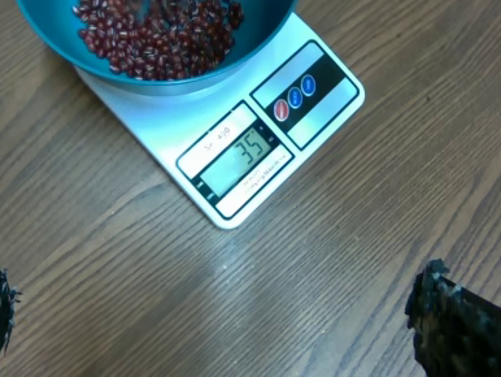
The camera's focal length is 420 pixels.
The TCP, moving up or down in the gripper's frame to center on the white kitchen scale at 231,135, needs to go 2.1 in down.
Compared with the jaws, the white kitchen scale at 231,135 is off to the right.
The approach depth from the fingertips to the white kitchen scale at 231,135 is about 7.8 in.
